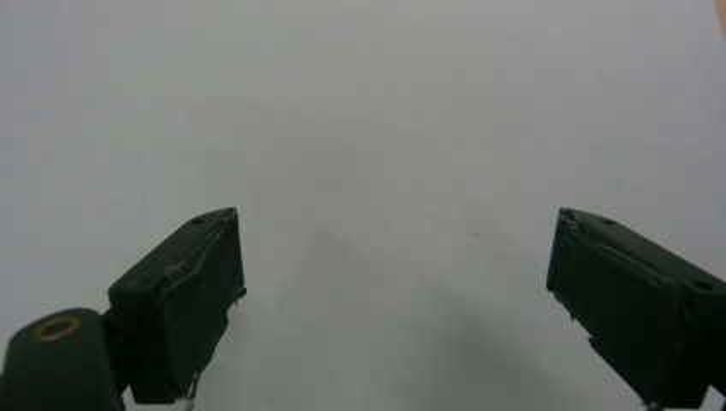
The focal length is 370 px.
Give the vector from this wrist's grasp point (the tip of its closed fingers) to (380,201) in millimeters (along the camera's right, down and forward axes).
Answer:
(-1, -8, 37)

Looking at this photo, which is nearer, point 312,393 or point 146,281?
point 146,281

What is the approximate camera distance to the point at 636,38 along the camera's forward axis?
213 mm

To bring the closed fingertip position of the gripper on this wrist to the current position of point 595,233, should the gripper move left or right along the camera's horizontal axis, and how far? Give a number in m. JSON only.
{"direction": "right", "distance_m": 0.041}

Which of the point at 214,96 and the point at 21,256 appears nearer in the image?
the point at 21,256

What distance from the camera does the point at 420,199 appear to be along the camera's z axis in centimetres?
15.1

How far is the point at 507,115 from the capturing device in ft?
0.58

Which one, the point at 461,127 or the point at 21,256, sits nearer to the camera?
the point at 21,256

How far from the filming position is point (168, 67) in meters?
0.17

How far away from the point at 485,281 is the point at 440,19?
0.489ft

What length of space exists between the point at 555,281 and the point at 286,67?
0.15 meters

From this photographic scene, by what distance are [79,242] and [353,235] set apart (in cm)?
9.7

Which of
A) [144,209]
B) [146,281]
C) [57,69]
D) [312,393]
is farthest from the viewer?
[57,69]

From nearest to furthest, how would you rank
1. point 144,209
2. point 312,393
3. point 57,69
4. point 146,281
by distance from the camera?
point 146,281 → point 312,393 → point 144,209 → point 57,69

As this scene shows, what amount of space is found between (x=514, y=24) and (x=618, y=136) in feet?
0.28

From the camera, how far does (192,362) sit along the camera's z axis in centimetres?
6.9

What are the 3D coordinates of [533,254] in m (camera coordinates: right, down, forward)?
(0.066, 0.019, 0.144)

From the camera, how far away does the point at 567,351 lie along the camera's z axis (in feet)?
0.42

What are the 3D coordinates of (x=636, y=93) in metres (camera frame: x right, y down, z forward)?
(0.141, -0.058, 0.191)

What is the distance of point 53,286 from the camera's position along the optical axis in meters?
0.12

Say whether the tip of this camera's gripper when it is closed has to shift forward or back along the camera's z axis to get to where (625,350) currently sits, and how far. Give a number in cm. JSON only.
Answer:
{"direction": "back", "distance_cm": 4.0}

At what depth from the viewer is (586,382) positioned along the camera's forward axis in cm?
12.4

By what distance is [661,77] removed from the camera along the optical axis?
0.20m

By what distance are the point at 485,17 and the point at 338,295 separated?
0.18m

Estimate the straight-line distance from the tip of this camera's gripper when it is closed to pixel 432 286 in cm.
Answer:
3.6

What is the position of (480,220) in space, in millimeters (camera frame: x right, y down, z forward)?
(47, 6, 149)
